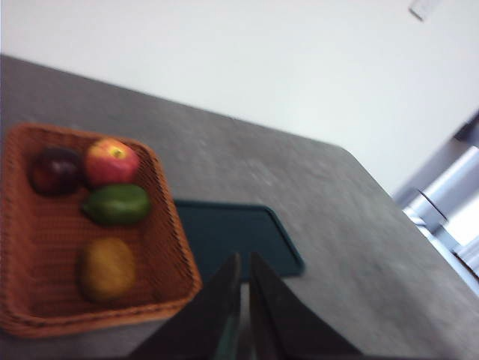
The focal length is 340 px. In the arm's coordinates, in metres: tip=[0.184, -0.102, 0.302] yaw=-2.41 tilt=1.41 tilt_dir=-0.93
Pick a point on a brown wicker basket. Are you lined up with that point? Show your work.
Brown wicker basket: at (44, 225)
Spot straight below the gripper: below the picture
Error right in the picture ≈ -0.139 m
Error up in the picture ≈ 0.234 m
Picture right, in the arm's axes = (cos(yaw), sin(yaw)) = (cos(-2.41), sin(-2.41)) = (-0.744, -0.668)
Picture up, in the arm's axes = (-sin(yaw), cos(yaw)) = (0.668, -0.744)
Move = error right * picture right + error up * picture up = -0.139 * (-0.744, -0.668) + 0.234 * (0.668, -0.744) = (0.260, -0.081) m
New position = tip + move = (0.184, -0.102) + (0.260, -0.081) = (0.444, -0.183) m
Distance to move = sqrt(0.260^2 + (-0.081)^2) = 0.272 m
Lined up (within 0.02 m)? 0.272 >= 0.02, so no
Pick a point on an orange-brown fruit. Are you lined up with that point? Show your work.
Orange-brown fruit: at (108, 267)
Spot straight below the gripper: below the picture
Error right in the picture ≈ -0.051 m
Error up in the picture ≈ 0.171 m
Picture right, in the arm's axes = (cos(yaw), sin(yaw)) = (cos(-2.41), sin(-2.41)) = (-0.744, -0.668)
Picture up, in the arm's axes = (-sin(yaw), cos(yaw)) = (0.668, -0.744)
Move = error right * picture right + error up * picture up = -0.051 * (-0.744, -0.668) + 0.171 * (0.668, -0.744) = (0.152, -0.093) m
New position = tip + move = (0.184, -0.102) + (0.152, -0.093) = (0.336, -0.195) m
Distance to move = sqrt(0.152^2 + (-0.093)^2) = 0.178 m
Lined up (within 0.02 m)? 0.178 >= 0.02, so no
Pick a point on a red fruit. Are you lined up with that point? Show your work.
Red fruit: at (111, 159)
Spot straight below the gripper: below the picture
Error right in the picture ≈ -0.105 m
Error up in the picture ≈ 0.314 m
Picture right, in the arm's axes = (cos(yaw), sin(yaw)) = (cos(-2.41), sin(-2.41)) = (-0.744, -0.668)
Picture up, in the arm's axes = (-sin(yaw), cos(yaw)) = (0.668, -0.744)
Move = error right * picture right + error up * picture up = -0.105 * (-0.744, -0.668) + 0.314 * (0.668, -0.744) = (0.288, -0.163) m
New position = tip + move = (0.184, -0.102) + (0.288, -0.163) = (0.472, -0.265) m
Distance to move = sqrt(0.288^2 + (-0.163)^2) = 0.331 m
Lined up (within 0.02 m)? 0.331 >= 0.02, so no
